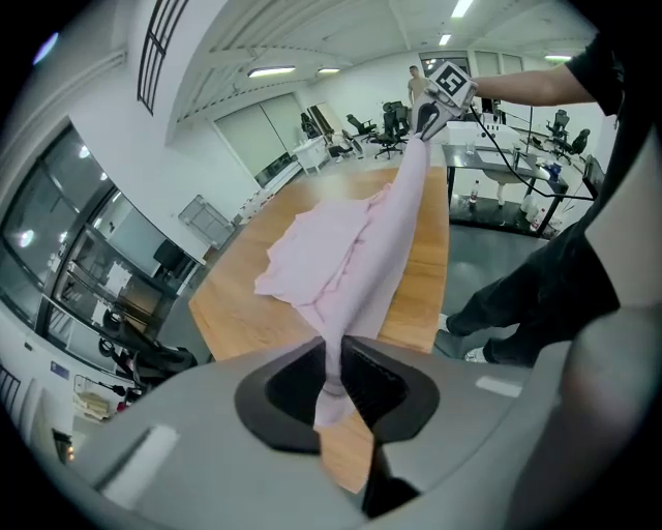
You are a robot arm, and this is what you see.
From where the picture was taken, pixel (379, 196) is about 511 millimeters away.
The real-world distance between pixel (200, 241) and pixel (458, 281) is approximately 4096 millimeters.
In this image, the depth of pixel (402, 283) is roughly 318 millimeters.
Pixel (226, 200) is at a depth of 3027 millimeters.
